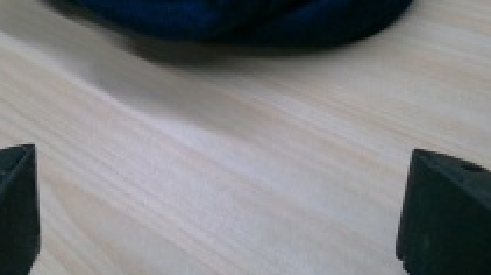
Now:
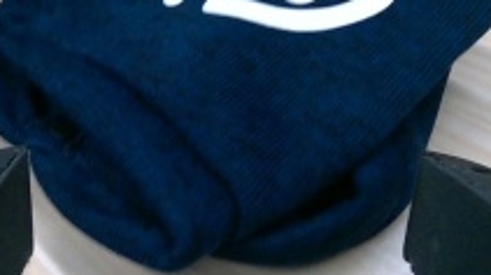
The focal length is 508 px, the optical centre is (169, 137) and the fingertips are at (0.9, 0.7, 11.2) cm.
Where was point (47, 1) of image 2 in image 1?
out of view
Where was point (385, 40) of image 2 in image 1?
out of view
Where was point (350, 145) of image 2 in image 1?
out of view
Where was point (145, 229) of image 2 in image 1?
out of view
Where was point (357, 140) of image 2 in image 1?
out of view
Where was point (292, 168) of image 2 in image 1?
out of view
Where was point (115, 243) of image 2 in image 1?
[156, 21]
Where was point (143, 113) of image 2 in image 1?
out of view
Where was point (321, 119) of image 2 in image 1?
out of view
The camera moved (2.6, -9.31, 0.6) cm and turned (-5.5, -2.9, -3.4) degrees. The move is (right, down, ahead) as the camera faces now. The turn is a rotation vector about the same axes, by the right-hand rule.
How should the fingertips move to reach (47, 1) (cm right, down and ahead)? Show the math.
Match in image 1: out of view, so can't triangulate
Estimated depth ≈ 24.9 cm
Right of the camera = (x - centre x) × depth / focal length = (47 - 169) × 24.9 / 508 = -6.0 cm
Down from the camera = (y - centre y) × depth / focal length = (1 - 137) × 24.9 / 508 = -6.7 cm
From the fingertips = (right, down, depth) - fingertips = (-6.0, -6.7, 24.9) - (0.9, 0.7, 11.2) = (-6.9, -7.4, 13.7) cm
Between the fingers? no
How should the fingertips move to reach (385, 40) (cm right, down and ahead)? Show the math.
Match in image 1: out of view, so can't triangulate
Estimated depth ≈ 17.9 cm
Right of the camera = (x - centre x) × depth / focal length = (385 - 169) × 17.9 / 508 = 7.6 cm
Down from the camera = (y - centre y) × depth / focal length = (40 - 137) × 17.9 / 508 = -3.4 cm
From the fingertips = (right, down, depth) - fingertips = (7.6, -3.4, 17.9) - (0.9, 0.7, 11.2) = (6.7, -4.1, 6.7) cm
Between the fingers? no
